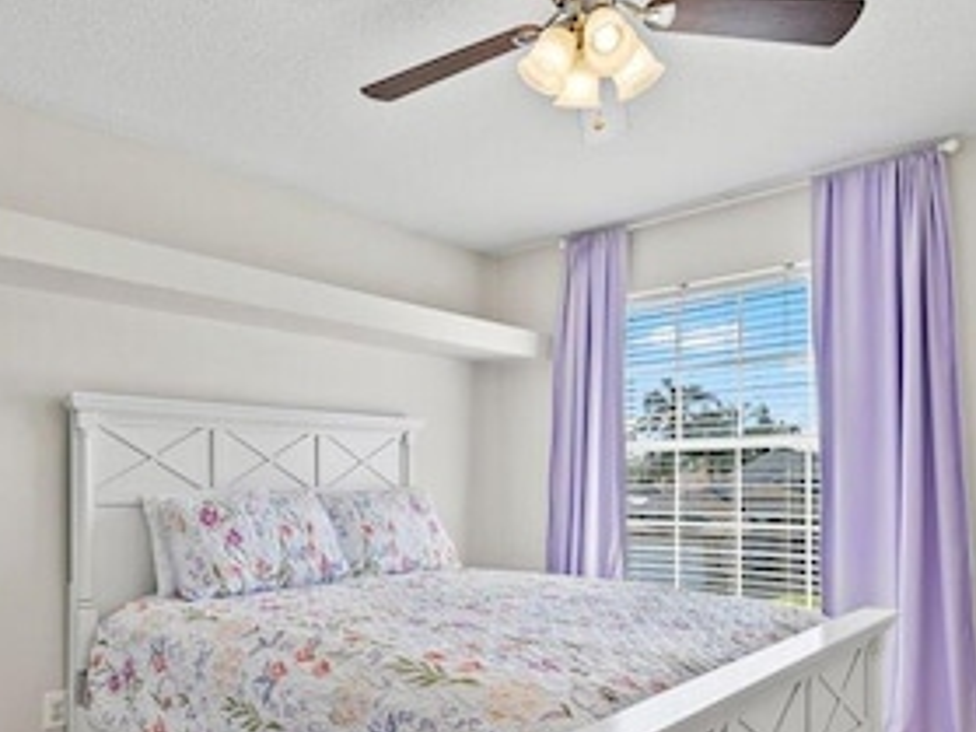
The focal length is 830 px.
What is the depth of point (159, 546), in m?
2.961
